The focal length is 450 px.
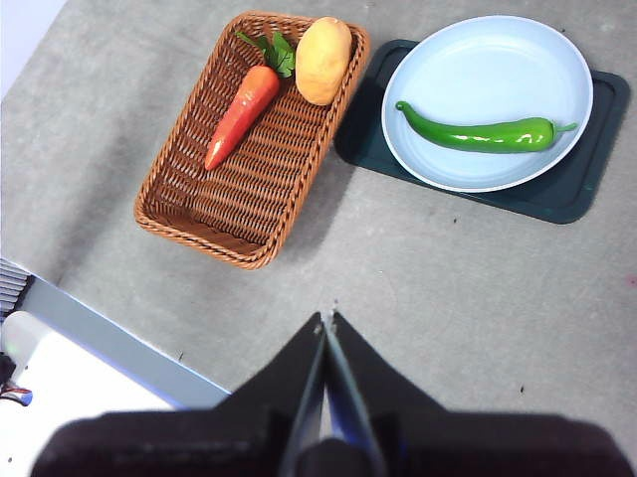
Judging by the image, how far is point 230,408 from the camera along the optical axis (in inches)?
3.00

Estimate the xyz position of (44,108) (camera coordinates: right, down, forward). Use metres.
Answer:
(-0.442, -0.202, 0.706)

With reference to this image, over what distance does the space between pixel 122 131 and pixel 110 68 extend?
0.127 m

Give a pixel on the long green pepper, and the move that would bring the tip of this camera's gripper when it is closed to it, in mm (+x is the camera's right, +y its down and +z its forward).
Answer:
[479, 133], offset (147, -126, 300)

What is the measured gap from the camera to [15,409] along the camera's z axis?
1.796 feet

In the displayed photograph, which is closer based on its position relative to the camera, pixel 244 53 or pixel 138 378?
pixel 138 378

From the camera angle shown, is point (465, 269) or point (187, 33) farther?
point (187, 33)

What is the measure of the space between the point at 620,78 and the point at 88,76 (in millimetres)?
711

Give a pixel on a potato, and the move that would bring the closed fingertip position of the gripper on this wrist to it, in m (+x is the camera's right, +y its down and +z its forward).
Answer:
(325, 45), offset (0.000, -0.220, 0.319)

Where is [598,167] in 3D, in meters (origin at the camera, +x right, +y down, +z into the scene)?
(0.252, -0.065, 0.417)

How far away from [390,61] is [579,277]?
314 mm

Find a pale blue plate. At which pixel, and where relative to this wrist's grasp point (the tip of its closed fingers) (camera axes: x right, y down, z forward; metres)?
[458,75], offset (0.142, -0.201, 0.353)

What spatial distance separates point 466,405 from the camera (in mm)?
397

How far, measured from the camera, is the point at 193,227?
0.487 metres

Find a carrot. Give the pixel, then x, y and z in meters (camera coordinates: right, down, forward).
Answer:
(243, 115), at (-0.095, -0.140, 0.515)

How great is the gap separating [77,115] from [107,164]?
0.120m

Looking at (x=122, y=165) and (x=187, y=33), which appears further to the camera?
(x=187, y=33)

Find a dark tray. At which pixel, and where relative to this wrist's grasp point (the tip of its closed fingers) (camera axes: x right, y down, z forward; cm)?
(583, 184), offset (23.8, -7.5, 28.3)

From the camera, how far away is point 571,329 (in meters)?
0.390

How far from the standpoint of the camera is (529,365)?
15.41 inches

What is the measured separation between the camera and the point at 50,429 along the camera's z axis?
52.2cm

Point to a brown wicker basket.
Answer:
[214, 204]

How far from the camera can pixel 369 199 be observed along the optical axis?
487 millimetres
